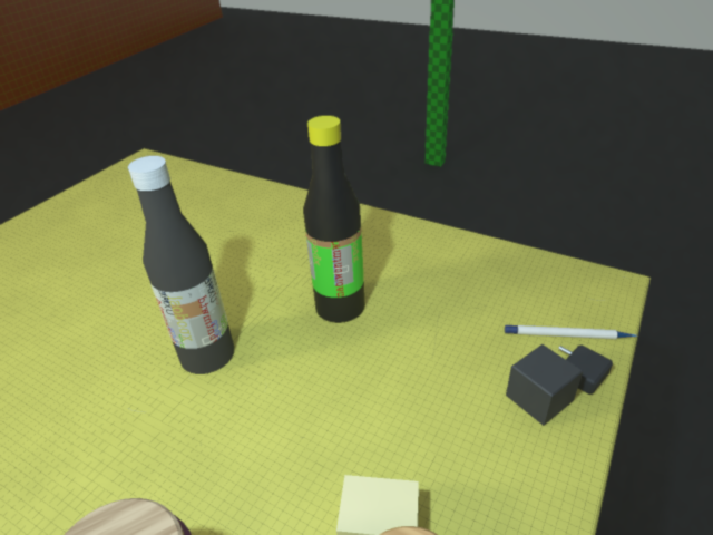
> The plug seen at x=589, y=366 and the point at x=519, y=206: which is further from the camera? Reply in plain English.
In this photo, of the plug seen at x=589, y=366 and the point at x=519, y=206, the more distant one is the point at x=519, y=206.
> How much further from the camera does the pen seen at x=566, y=332 appear to be than the bottle seen at x=181, y=273 (centimeters)? A rough figure will do. Reply in plain English.
How much farther the pen seen at x=566, y=332 is than the bottle seen at x=181, y=273 from the camera: 9 cm.
> which is deeper the point at x=457, y=204 or the cube seen at x=543, y=383
Reply in plain English.
Of the point at x=457, y=204 and the cube seen at x=543, y=383, the one sitting further away is the point at x=457, y=204.
> Estimate how far the point at x=457, y=204 lies from the bottle seen at x=181, y=273 in the physical scene. Answer in centimeters. A rough figure will do. Reply in plain English.
The point at x=457, y=204 lies at a distance from the bottle seen at x=181, y=273 of about 199 cm.
> From the camera, how far is the point at x=534, y=250 (centimeters)? A rough figure will do. Reply in plain English.
The distance between the lens and the point at x=534, y=250 is 71 cm.
> which is deeper the point at x=342, y=318 or the point at x=291, y=191
Reply in plain English.
Of the point at x=342, y=318 and the point at x=291, y=191, the one with the larger depth is the point at x=291, y=191.
> Estimate the extra distance from the camera to the point at x=510, y=342 compared with the point at x=355, y=480. Answer in centimeters. A rough figure will do. Reply in plain English.
The point at x=510, y=342 is farther from the camera than the point at x=355, y=480 by 16 cm.
> Distance, the pen seen at x=566, y=332 to the cube seen at x=543, y=383 (centimeters)? A rough figure will do. Reply in plain English.
The distance from the pen seen at x=566, y=332 to the cube seen at x=543, y=383 is 12 cm.
